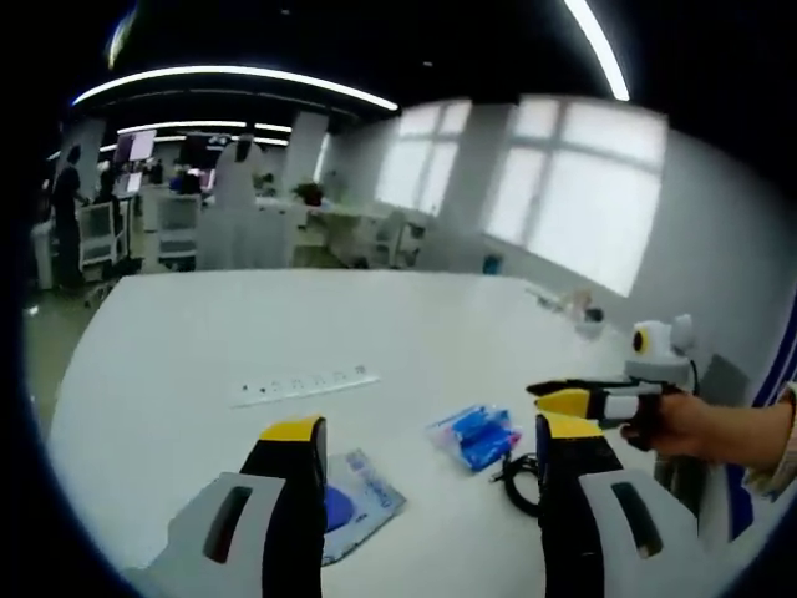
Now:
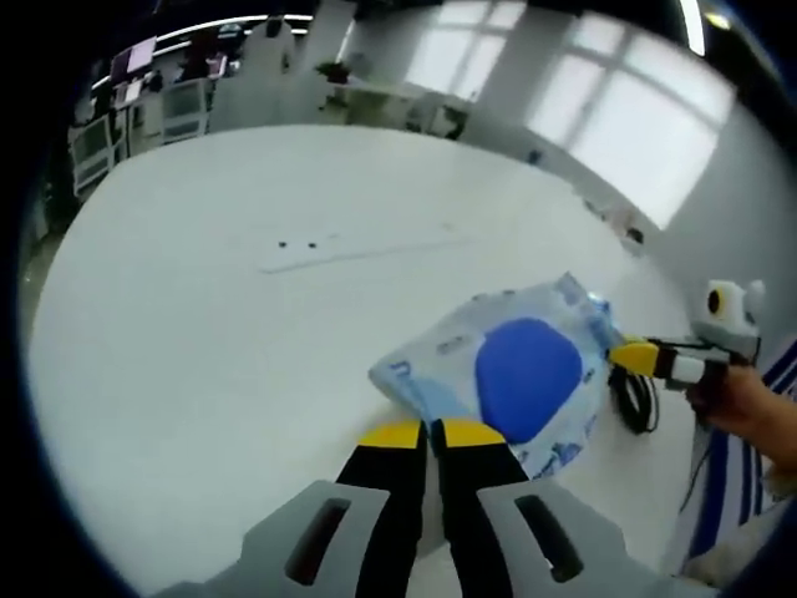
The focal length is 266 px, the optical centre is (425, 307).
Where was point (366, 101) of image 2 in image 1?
[341, 222]
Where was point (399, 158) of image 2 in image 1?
[341, 305]
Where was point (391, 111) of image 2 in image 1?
[362, 234]
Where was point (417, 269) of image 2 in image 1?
[331, 407]
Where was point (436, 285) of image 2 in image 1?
[342, 418]
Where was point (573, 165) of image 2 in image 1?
[531, 258]
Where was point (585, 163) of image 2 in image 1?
[542, 254]
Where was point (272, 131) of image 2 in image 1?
[244, 278]
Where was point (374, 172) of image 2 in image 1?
[316, 324]
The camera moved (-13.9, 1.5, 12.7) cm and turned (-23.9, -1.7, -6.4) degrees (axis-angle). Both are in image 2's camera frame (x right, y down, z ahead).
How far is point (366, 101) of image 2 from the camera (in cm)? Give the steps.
Same point in image 1: (341, 222)
Lens distortion: too large to triangulate
Depth ≈ 249.2 cm
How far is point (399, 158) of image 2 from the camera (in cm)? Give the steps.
Same point in image 1: (341, 305)
Lens distortion: too large to triangulate
Depth ≈ 53.9 cm
